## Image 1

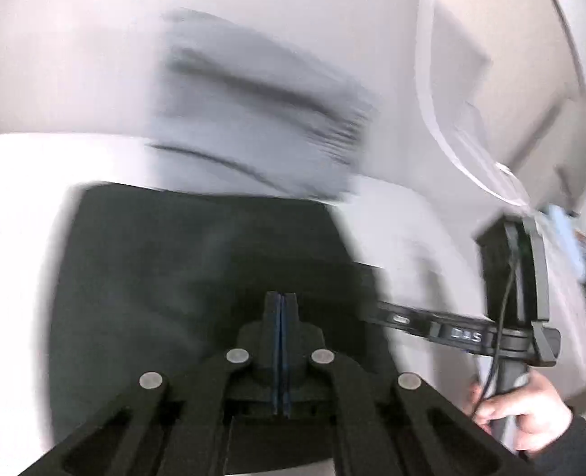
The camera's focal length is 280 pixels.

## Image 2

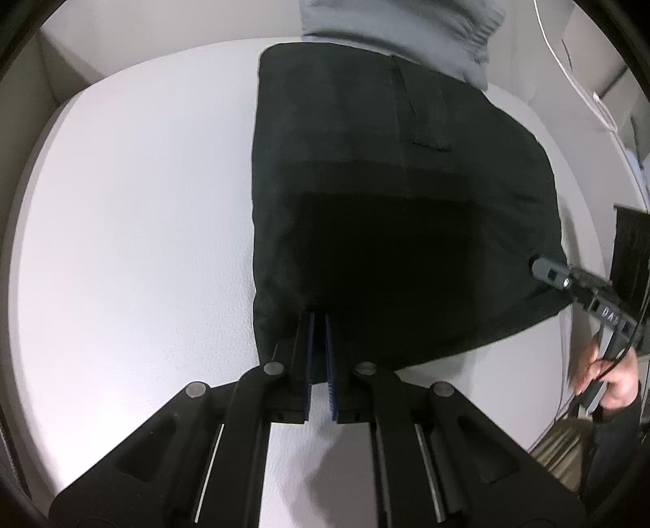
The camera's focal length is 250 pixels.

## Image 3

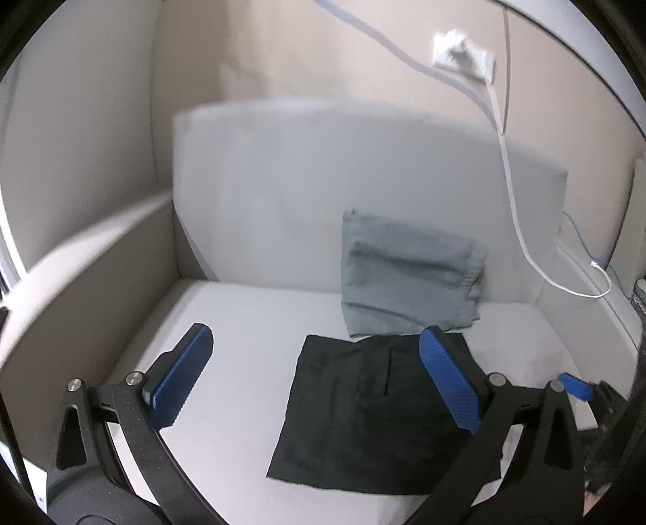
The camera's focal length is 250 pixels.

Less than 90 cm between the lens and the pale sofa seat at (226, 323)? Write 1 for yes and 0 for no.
1
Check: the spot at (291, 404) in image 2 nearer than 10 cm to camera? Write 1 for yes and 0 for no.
1
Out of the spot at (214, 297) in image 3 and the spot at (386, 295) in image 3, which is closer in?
the spot at (386, 295) in image 3
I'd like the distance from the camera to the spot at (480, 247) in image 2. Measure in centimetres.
13.6 cm
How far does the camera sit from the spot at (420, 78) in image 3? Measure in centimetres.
45.5 cm
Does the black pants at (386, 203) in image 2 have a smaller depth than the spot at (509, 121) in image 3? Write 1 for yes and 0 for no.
1
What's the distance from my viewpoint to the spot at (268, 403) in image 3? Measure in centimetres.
33.1 cm
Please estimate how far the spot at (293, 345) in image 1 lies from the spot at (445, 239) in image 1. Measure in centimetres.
57.6 cm
